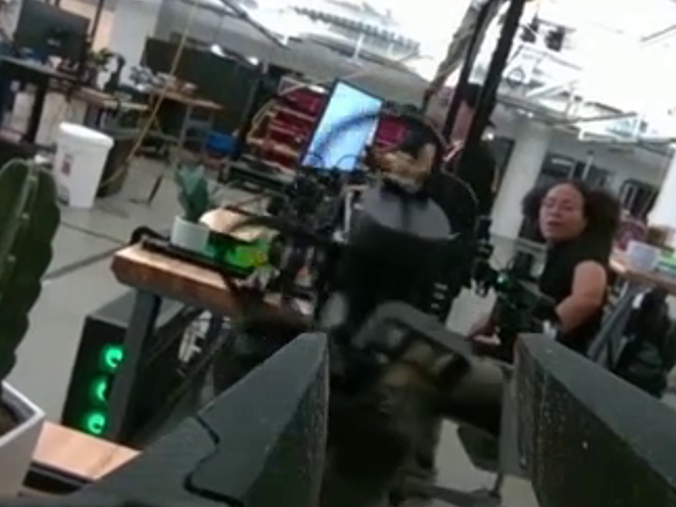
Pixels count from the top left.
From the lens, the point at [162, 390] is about 92 inches away.
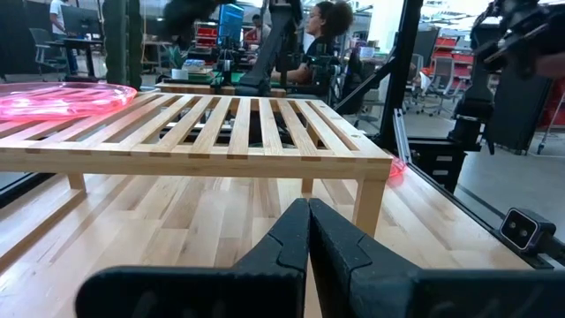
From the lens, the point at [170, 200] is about 18 inches away.
